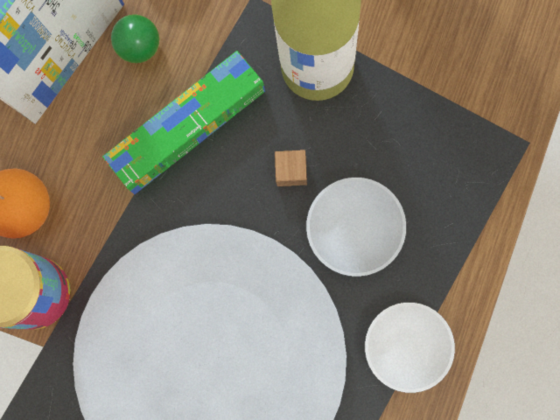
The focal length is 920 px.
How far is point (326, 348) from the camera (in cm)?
90.4
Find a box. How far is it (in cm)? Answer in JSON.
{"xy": [185, 122], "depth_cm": 92.0}
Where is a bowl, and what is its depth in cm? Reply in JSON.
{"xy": [409, 347], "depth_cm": 91.1}
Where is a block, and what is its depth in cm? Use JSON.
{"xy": [290, 168], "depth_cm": 91.6}
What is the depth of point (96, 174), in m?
0.957
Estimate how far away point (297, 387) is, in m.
0.906
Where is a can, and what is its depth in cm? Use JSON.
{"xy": [31, 290], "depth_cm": 83.0}
